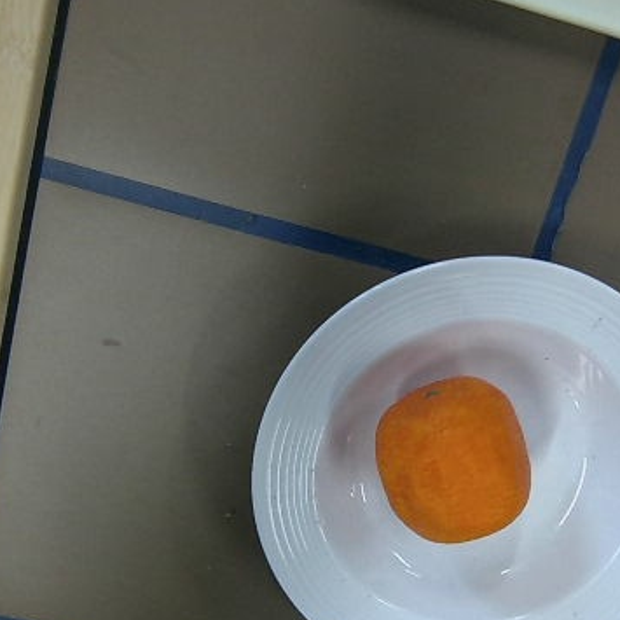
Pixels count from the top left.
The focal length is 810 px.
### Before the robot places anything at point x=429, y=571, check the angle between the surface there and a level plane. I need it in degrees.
26°

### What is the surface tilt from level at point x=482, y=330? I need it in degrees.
34°

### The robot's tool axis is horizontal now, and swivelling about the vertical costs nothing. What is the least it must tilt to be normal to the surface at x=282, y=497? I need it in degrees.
69°

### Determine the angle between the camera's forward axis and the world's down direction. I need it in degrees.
11°

